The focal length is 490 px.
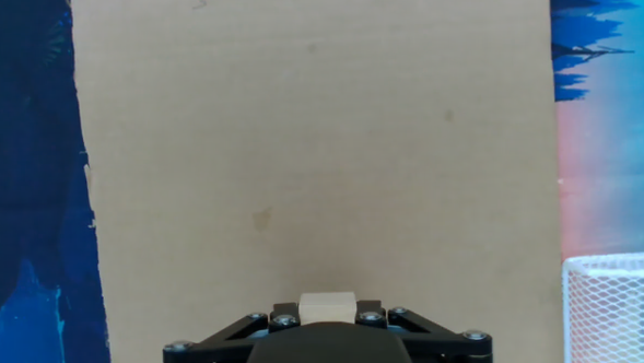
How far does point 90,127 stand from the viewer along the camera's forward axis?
0.310 meters

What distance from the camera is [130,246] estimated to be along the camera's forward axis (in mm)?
314

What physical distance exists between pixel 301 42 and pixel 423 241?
145 mm

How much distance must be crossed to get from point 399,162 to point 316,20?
101mm

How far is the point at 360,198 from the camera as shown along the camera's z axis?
12.15 inches

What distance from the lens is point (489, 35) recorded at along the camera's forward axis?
0.303 m

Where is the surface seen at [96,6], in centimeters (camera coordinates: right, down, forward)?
(-13.7, -10.7, 30.6)

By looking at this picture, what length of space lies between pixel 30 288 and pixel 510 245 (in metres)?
0.307

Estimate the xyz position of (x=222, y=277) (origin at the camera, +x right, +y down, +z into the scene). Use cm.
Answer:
(-6.3, 6.0, 31.3)

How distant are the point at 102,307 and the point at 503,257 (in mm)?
257

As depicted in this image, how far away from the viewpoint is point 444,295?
313mm

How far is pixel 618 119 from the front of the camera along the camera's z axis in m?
0.311

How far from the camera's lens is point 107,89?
12.14 inches

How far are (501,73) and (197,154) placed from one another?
0.195 metres

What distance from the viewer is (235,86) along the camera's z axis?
0.305 m

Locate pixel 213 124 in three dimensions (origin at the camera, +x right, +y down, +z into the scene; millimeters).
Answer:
(-67, -35, 307)

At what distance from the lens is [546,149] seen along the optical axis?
0.308 m

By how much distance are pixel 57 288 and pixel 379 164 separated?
22.0 centimetres
